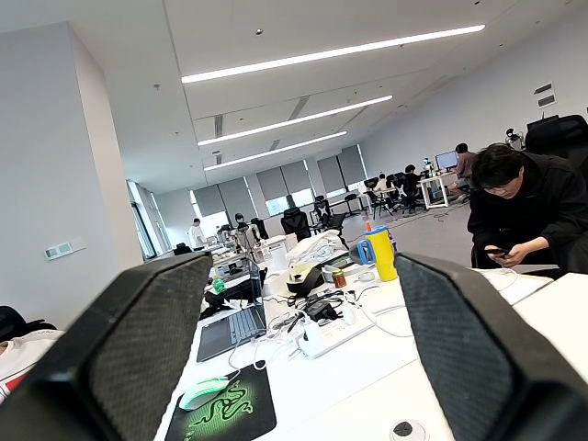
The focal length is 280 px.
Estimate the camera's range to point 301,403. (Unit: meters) It's 0.574 meters away.
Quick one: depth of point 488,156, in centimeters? Somewhere near 113.0 centimeters.
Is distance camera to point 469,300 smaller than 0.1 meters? yes
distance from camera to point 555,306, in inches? Around 23.9 inches.
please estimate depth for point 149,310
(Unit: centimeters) Maybe 6.5 centimeters.
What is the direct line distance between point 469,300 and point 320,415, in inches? Best guess: 22.2 inches.
